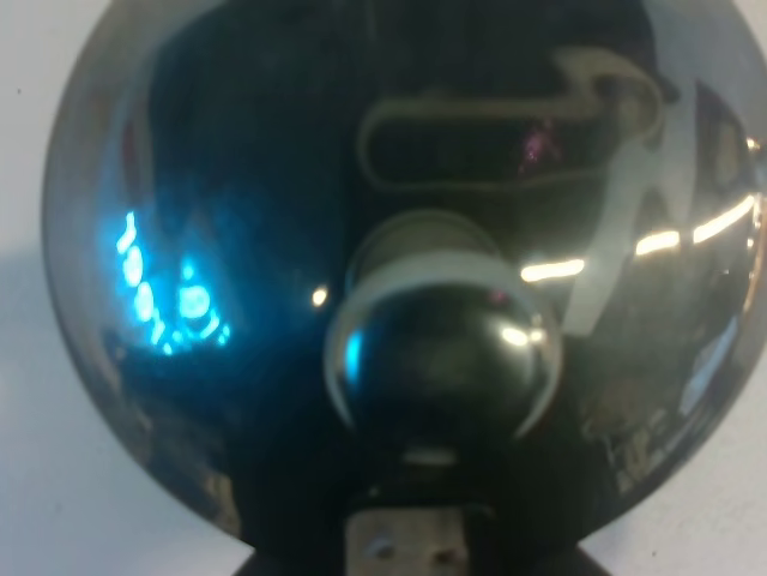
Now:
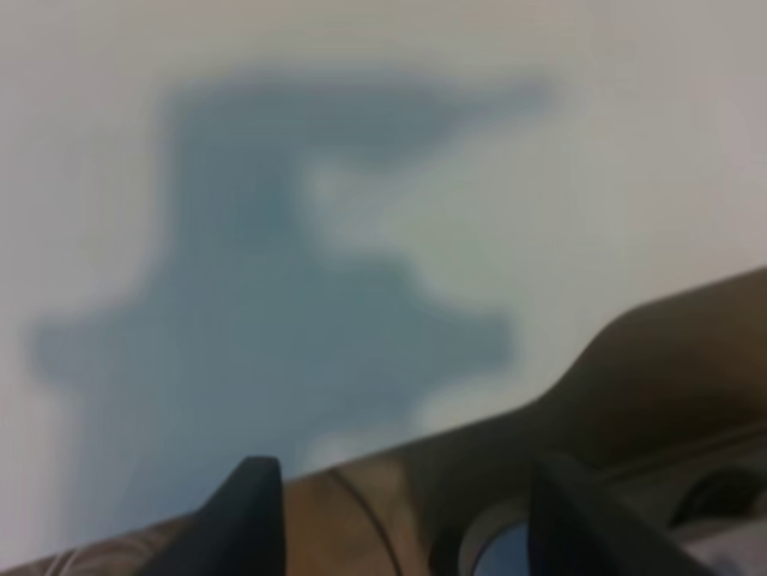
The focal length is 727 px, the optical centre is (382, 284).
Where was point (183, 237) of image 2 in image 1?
out of view
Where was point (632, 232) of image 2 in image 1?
out of view
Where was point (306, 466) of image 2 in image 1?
out of view
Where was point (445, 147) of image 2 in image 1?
out of view
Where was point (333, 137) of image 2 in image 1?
out of view
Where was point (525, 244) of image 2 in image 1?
out of view
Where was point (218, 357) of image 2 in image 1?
out of view
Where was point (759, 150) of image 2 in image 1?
out of view
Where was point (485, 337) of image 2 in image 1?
out of view
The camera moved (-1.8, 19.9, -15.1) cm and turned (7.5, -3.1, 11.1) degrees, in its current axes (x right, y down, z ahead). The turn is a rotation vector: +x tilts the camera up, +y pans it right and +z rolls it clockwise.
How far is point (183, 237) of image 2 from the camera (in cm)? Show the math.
Same point in image 1: out of view, so can't triangulate
Estimated depth: about 32.5 cm
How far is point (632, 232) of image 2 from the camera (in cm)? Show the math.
Same point in image 1: out of view, so can't triangulate
Estimated depth: about 32.8 cm
